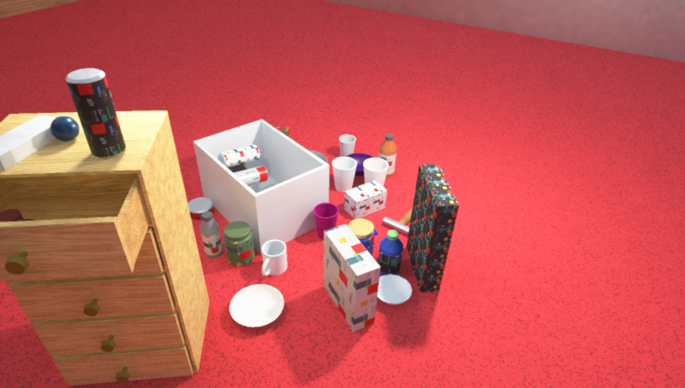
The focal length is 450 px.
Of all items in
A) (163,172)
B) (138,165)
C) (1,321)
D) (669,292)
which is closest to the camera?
(138,165)

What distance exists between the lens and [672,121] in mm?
2171

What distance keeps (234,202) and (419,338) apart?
66.4 cm

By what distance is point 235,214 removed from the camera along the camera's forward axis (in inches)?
54.84

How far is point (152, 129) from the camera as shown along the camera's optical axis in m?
0.807

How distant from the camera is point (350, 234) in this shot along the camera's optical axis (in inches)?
44.32

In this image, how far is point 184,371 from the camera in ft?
3.299

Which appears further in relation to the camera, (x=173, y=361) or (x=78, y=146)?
(x=173, y=361)

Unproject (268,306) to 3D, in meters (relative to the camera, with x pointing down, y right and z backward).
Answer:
(0.300, -0.196, -1.187)

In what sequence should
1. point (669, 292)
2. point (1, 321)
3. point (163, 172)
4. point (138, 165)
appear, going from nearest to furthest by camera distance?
point (138, 165) < point (163, 172) < point (1, 321) < point (669, 292)

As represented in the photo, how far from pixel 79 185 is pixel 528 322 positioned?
43.08 inches

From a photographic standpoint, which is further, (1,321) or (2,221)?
(1,321)

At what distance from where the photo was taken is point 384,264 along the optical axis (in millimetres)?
1268

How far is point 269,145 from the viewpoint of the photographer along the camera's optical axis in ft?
5.225

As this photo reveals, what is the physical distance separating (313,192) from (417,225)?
0.334 m

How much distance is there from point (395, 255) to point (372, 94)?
1277 mm

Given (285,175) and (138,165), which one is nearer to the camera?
(138,165)

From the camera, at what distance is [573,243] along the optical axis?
1432 mm

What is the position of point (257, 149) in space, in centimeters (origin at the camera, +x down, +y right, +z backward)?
(-15.0, -29.0, -152.2)

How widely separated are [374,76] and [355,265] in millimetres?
1708

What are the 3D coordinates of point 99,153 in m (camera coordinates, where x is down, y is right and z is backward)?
(-0.065, -0.388, -0.714)

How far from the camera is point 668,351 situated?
1.118 meters

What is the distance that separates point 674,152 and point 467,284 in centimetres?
133.2
